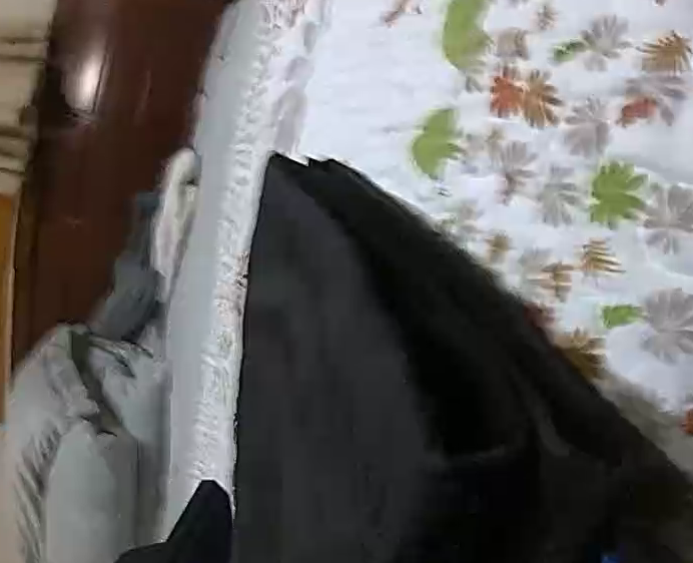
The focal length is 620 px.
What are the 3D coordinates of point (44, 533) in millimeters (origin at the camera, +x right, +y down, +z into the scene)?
(-834, 660, 1426)

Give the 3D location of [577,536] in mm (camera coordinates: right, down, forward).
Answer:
(47, 52, 112)

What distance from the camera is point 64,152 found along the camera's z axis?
1943mm

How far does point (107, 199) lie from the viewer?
1993 millimetres

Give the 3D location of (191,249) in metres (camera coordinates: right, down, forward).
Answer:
(-0.346, -0.073, 1.351)

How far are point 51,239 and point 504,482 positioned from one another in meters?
2.194

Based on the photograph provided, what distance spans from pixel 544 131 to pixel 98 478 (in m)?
1.447

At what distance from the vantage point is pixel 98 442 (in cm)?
133.8

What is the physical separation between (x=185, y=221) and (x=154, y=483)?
25.60 inches

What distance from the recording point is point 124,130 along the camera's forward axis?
1933 millimetres

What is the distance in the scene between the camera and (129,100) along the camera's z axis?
75.16 inches

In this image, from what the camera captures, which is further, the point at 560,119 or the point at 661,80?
the point at 560,119

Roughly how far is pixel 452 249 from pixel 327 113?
0.171 metres

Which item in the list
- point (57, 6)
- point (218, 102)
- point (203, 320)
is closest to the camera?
point (203, 320)

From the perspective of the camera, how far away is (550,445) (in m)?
0.127

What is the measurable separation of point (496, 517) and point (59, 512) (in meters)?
1.579

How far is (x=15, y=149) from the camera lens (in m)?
1.828

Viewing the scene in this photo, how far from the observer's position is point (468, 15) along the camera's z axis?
21.5cm

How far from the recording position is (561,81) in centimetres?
16.0

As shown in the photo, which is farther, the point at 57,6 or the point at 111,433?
the point at 57,6

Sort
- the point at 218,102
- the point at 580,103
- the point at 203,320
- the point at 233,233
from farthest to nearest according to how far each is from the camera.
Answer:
the point at 218,102
the point at 203,320
the point at 233,233
the point at 580,103

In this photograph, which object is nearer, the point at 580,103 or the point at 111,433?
the point at 580,103

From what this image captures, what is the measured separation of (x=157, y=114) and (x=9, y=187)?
569 mm
